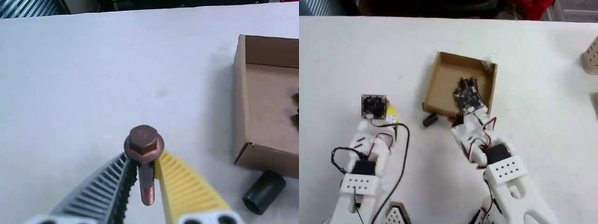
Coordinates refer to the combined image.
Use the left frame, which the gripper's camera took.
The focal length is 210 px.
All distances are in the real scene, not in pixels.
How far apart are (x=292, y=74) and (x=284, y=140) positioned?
11.1cm

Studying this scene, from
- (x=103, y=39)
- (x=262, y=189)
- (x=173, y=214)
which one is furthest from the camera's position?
(x=103, y=39)

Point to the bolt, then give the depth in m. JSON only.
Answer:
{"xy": [146, 170], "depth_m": 0.121}

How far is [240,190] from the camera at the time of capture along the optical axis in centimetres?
20.3

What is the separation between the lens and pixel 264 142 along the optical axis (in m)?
0.22

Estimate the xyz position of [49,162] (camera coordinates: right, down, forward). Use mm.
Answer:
(-107, 51, 226)

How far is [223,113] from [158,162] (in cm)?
17.4

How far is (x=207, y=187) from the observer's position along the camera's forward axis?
95mm

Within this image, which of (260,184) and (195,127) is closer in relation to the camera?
(260,184)

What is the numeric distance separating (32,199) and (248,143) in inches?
7.93

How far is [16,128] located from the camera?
25.4cm

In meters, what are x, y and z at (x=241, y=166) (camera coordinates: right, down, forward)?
(0.093, 0.053, 0.214)

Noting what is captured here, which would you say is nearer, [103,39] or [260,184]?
[260,184]

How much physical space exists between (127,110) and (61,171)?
0.341ft

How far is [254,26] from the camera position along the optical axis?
14.59 inches

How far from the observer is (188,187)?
0.317 ft

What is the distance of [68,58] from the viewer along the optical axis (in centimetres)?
34.0

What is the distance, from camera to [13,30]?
0.39m
